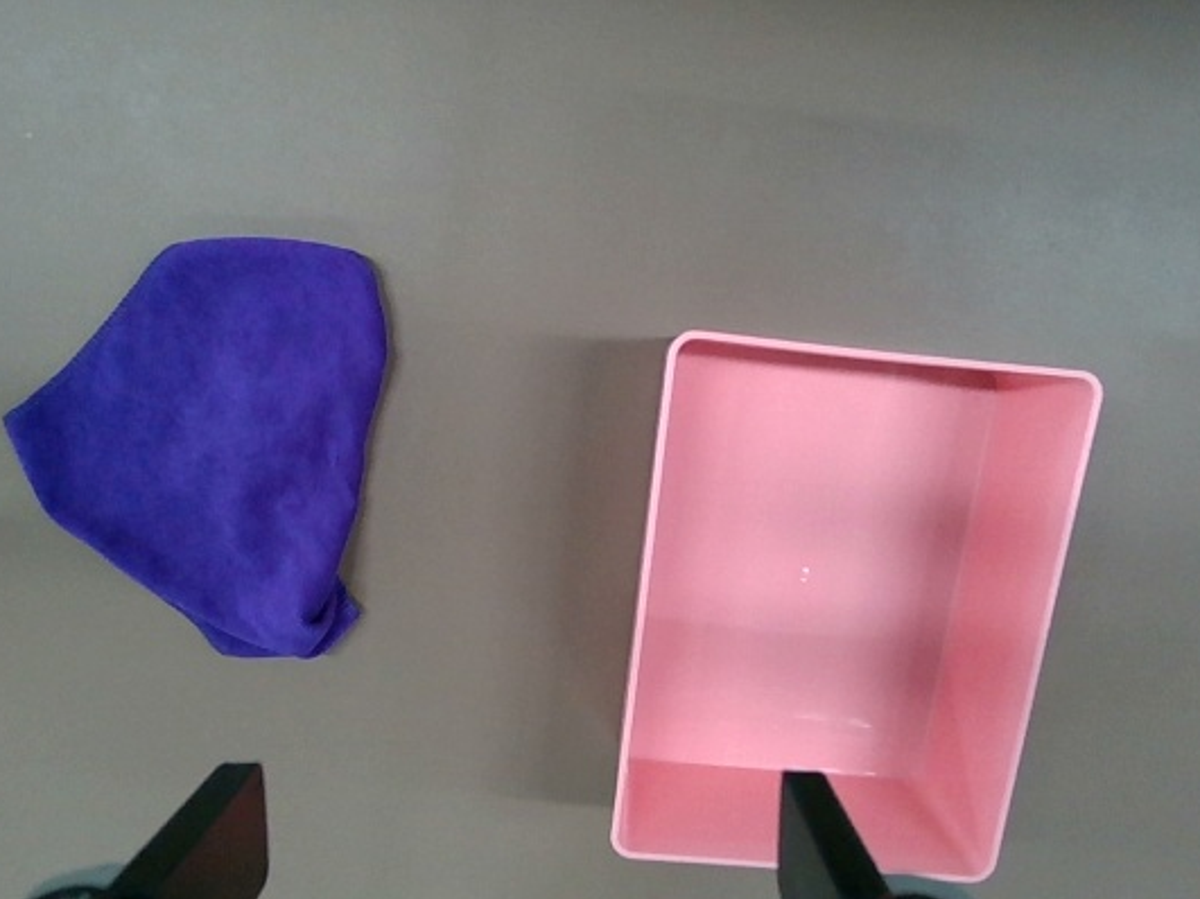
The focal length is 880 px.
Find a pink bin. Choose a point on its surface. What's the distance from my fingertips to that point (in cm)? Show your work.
Where the fingertips would meet: pixel (531, 787), depth ≈ 16.4 cm
Pink bin: pixel (853, 601), depth ≈ 59.9 cm
Forward = object depth - fingertip depth = 59.9 - 16.4 = 43.5 cm
Right of the fingertips ≈ 19.2 cm
Down from the fingertips ≈ 3.2 cm
Straight-line distance = sqrt(forward^2 + right^2 + down^2) = sqrt(43.5^2 + 19.2^2 + 3.2^2) = 47.7 cm
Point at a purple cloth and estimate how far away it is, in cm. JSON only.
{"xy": [224, 468], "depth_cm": 57.1}
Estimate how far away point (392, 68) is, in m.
0.525
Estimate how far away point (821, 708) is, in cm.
61.6
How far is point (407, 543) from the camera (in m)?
0.589
